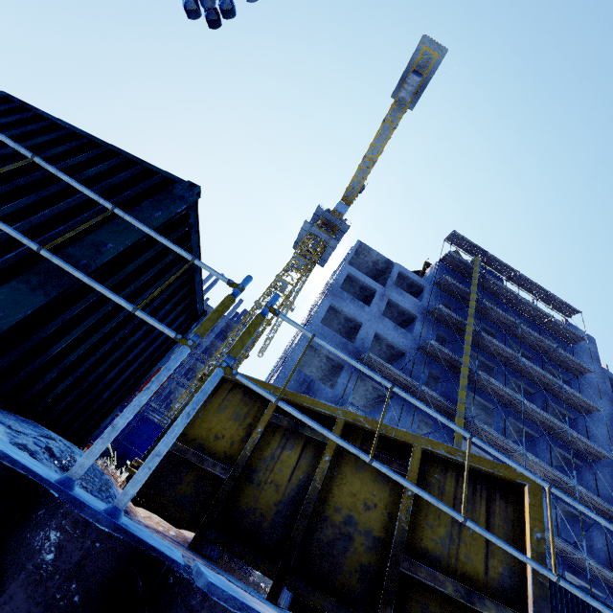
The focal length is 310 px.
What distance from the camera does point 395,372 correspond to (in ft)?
65.6

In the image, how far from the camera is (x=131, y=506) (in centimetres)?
274

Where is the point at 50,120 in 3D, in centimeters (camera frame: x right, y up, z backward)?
(-293, 213, -350)

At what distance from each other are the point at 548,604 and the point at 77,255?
14.2 feet

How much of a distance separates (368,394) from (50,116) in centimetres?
2254

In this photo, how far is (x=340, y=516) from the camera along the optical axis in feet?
8.93

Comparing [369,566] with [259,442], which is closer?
[369,566]

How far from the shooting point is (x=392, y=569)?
2379mm

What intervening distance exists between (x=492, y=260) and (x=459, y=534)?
36.2 metres

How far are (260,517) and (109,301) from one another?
250cm

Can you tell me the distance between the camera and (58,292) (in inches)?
93.0

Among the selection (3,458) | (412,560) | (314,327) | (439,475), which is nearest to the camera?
(3,458)

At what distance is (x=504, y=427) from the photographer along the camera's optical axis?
22281 mm

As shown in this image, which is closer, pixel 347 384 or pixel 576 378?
pixel 347 384

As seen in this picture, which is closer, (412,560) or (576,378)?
(412,560)

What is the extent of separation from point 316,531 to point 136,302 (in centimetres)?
291

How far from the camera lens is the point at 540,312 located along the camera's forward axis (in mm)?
30203

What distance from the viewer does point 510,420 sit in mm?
24250

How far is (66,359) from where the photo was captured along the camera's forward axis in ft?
9.37

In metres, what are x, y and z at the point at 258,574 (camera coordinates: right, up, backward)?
(-1.45, -8.05, -9.22)

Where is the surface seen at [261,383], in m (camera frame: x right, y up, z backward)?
(-0.56, -0.95, -3.76)

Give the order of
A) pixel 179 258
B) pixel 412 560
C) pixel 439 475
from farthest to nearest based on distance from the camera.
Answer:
pixel 179 258
pixel 439 475
pixel 412 560

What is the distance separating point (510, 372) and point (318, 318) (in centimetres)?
1759
